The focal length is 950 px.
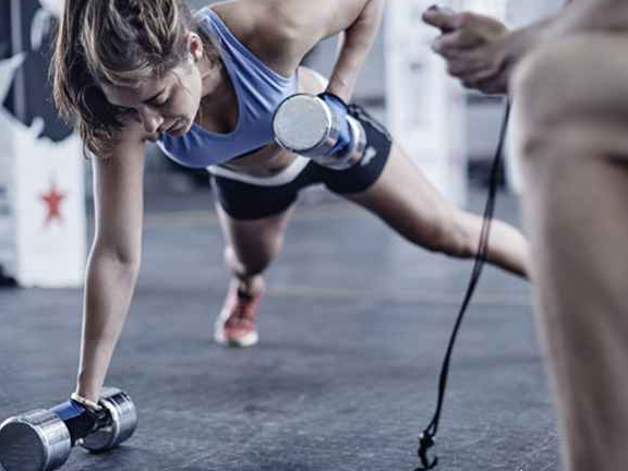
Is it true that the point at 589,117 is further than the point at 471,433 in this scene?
No

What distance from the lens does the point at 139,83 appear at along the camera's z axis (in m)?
1.39

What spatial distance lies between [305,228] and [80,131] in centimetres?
425

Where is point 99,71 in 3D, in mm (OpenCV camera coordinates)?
(-308, -236, 1376)

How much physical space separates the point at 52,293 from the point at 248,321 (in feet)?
3.86

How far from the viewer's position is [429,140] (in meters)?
7.30

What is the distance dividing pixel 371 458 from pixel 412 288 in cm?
190

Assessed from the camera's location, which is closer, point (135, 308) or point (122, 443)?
point (122, 443)

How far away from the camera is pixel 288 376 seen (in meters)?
2.14

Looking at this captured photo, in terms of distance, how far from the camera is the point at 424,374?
2127 millimetres

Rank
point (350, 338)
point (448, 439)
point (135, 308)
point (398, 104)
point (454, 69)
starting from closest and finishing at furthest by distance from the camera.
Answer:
point (454, 69)
point (448, 439)
point (350, 338)
point (135, 308)
point (398, 104)

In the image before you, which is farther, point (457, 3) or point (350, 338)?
point (457, 3)

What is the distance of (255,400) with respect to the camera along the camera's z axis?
192cm

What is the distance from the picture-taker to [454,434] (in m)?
1.65

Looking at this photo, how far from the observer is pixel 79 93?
145cm

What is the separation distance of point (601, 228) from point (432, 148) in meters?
6.69

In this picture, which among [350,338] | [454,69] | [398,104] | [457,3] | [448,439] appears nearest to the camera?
[454,69]

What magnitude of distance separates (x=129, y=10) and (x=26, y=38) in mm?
2348

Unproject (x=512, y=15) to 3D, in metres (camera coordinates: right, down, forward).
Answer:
(1.65, -1.82, 7.84)

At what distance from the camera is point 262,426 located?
67.8 inches

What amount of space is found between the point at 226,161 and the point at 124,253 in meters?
0.44

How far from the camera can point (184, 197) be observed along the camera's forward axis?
867 cm

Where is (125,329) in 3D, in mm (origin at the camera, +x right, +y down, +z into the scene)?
(-544, 273, 2763)
